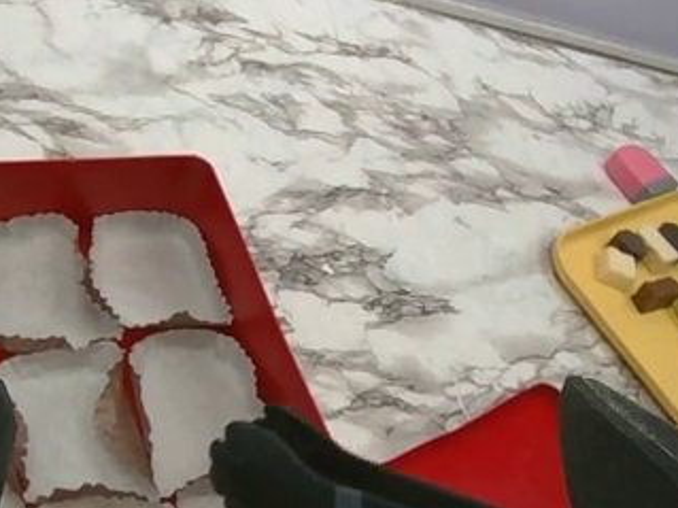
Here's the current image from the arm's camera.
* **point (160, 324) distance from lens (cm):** 47.4
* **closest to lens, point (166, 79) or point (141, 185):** point (141, 185)
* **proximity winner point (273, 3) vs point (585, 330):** point (585, 330)
